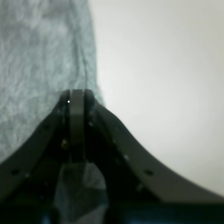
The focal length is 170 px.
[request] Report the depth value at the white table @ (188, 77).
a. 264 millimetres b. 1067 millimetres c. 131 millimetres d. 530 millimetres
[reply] c. 131 millimetres
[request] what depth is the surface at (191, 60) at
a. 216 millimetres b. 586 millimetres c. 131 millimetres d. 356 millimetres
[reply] c. 131 millimetres
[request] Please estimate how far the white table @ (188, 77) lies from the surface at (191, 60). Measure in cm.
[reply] 1.3 centimetres.
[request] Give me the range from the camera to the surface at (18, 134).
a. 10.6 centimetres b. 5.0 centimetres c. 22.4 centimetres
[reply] a. 10.6 centimetres
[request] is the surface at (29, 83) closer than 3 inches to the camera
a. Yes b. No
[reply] b. No
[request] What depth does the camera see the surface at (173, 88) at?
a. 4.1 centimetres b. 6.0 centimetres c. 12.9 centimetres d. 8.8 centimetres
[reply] c. 12.9 centimetres
